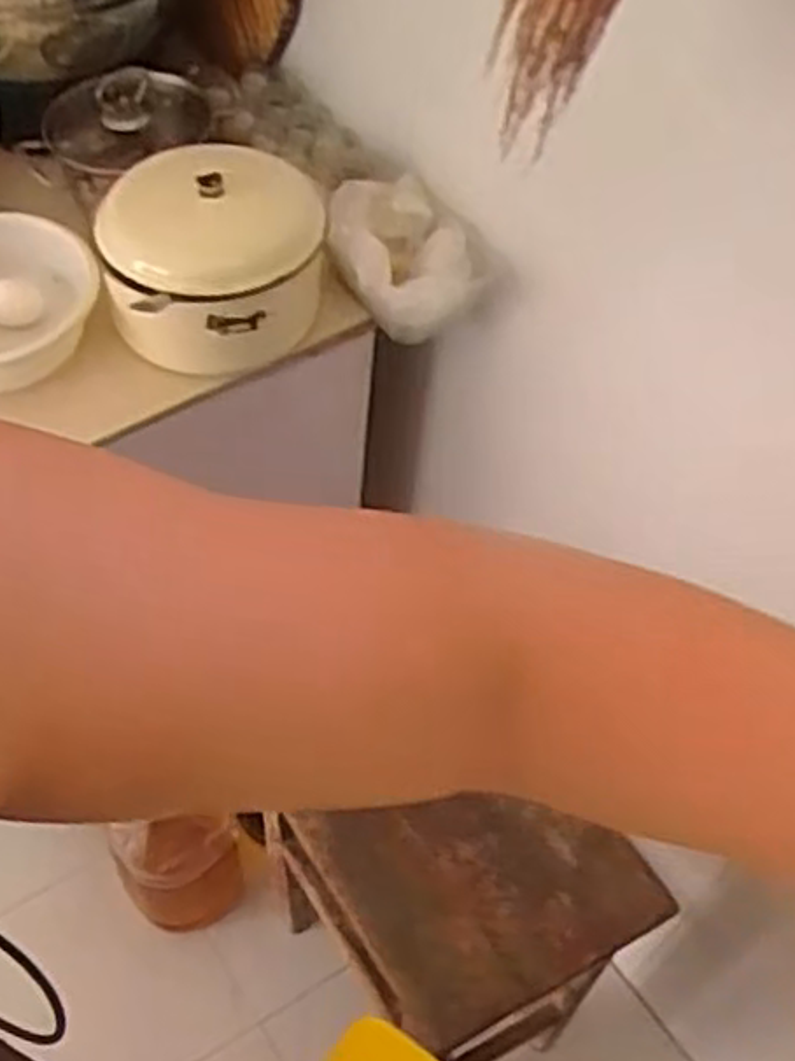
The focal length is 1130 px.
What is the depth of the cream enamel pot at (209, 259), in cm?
97.6
